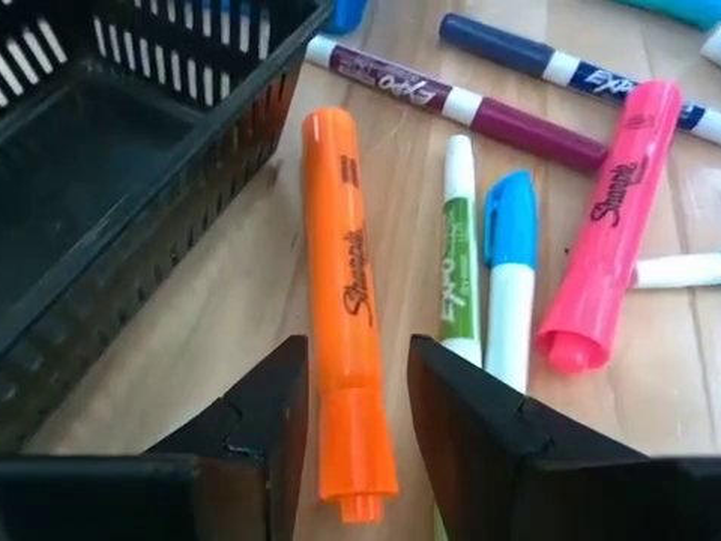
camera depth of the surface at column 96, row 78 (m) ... 0.175
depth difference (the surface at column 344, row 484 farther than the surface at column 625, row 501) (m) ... 0.061
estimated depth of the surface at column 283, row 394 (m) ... 0.074
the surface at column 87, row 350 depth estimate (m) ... 0.114
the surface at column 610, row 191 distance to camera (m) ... 0.160
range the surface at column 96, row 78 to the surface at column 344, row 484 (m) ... 0.168
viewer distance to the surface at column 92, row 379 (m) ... 0.123
